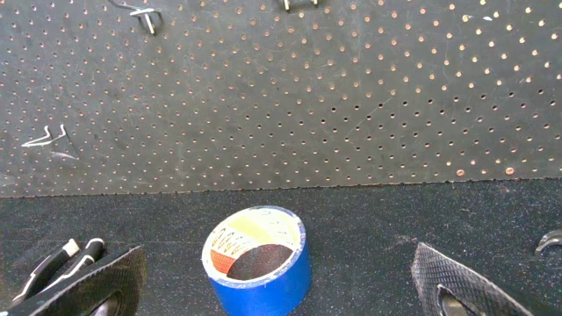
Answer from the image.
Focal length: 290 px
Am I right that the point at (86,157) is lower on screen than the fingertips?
No.
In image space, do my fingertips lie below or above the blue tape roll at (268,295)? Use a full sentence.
The fingertips appear above the blue tape roll at (268,295) in the image.
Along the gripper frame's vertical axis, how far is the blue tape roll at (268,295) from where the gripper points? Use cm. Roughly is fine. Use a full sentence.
For the arm to point straight at the blue tape roll at (268,295), its up/down shift in gripper coordinates is 11 cm down.
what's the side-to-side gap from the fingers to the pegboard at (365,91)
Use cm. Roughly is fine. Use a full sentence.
For the fingers to line up with the pegboard at (365,91), the hand should shift 9 cm to the right.
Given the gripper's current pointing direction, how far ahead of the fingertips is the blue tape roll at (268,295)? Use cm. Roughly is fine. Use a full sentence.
In the gripper's forward direction, the gap from the tips to the blue tape roll at (268,295) measures 7 cm.
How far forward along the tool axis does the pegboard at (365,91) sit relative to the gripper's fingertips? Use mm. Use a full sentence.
To be level with the pegboard at (365,91), the gripper must still advance 238 mm.
